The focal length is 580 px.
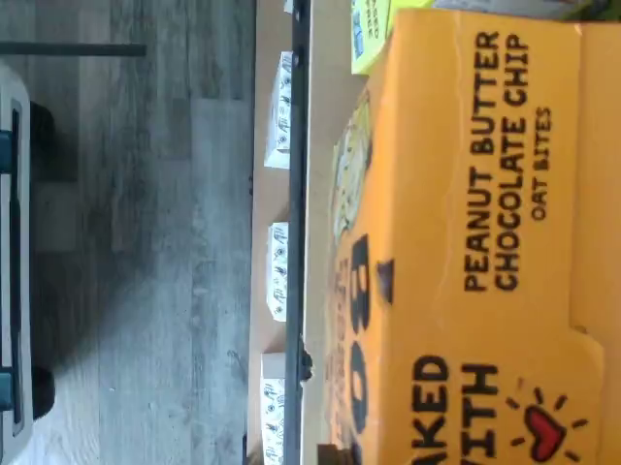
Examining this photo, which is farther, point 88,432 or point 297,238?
point 88,432

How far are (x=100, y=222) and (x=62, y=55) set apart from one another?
0.882 ft

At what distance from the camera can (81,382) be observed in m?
0.93

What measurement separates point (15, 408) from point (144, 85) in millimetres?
537

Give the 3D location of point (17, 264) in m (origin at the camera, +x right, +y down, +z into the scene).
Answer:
(-0.331, 0.024, 0.649)

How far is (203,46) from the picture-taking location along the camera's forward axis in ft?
3.16

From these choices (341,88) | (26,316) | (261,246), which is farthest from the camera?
(261,246)

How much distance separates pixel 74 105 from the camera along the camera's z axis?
0.93 meters

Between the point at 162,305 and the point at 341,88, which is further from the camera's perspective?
the point at 162,305

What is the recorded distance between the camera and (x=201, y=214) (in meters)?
0.96

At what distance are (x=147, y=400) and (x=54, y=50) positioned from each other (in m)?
0.57

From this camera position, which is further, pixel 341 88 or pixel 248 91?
pixel 248 91

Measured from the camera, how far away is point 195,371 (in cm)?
95.2

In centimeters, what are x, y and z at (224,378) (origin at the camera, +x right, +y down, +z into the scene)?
(-15.4, 22.2, 96.0)

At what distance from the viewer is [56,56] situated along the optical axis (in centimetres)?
92.8

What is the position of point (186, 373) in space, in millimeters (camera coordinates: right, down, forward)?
(-214, 211, 950)

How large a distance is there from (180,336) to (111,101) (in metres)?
0.39

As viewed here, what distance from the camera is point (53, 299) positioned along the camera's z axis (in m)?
0.92

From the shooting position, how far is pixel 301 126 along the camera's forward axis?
0.909ft

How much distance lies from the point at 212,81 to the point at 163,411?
540mm

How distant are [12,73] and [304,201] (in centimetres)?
53.9

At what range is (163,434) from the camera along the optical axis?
94.2 cm

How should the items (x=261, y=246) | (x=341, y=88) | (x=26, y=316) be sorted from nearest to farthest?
(x=341, y=88)
(x=26, y=316)
(x=261, y=246)
